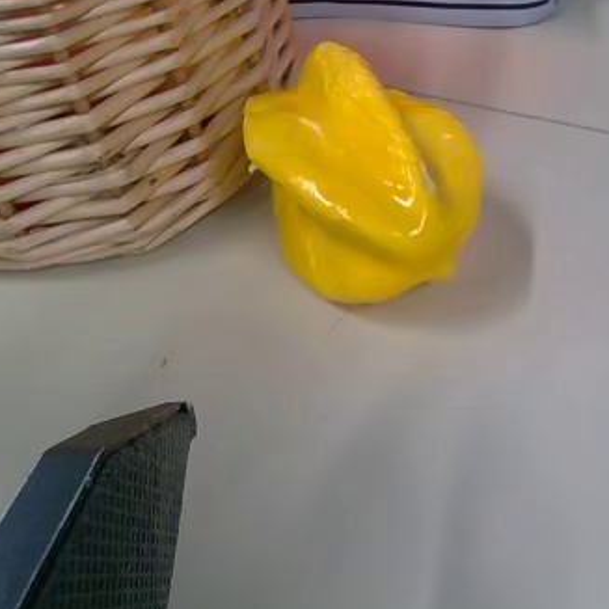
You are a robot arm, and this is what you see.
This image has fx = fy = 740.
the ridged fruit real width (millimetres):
63
